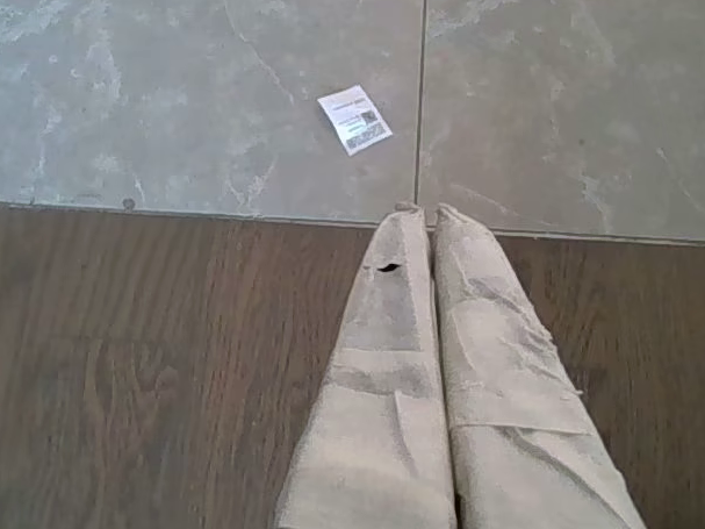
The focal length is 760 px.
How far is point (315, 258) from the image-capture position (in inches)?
28.57

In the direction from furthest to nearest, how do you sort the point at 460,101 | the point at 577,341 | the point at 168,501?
1. the point at 460,101
2. the point at 577,341
3. the point at 168,501

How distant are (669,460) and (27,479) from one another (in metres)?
0.56

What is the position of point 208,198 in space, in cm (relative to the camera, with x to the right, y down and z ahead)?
(-14.3, -6.5, 75.0)

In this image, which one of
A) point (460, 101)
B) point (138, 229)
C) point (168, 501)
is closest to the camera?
point (168, 501)

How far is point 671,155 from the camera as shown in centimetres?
75.9

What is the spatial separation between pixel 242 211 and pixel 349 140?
0.432ft

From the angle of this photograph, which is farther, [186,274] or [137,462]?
[186,274]

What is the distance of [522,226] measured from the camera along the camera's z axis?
73.4 centimetres

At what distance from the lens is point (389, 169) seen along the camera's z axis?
0.76 m

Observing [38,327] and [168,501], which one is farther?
[38,327]

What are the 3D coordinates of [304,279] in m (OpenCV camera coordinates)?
(-0.045, 0.015, 0.717)

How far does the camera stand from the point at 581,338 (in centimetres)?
69.2

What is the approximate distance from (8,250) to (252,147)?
0.842 feet

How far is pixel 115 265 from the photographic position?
0.72 meters

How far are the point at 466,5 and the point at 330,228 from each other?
307mm

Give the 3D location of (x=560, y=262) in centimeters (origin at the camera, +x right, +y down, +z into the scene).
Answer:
(19.8, -0.2, 72.0)

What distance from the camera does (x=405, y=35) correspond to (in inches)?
32.30

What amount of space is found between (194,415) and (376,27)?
0.46 meters

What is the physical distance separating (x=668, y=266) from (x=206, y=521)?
1.580 ft

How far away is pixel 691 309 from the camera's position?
699 mm

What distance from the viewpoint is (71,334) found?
696 mm

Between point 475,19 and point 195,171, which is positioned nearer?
point 195,171
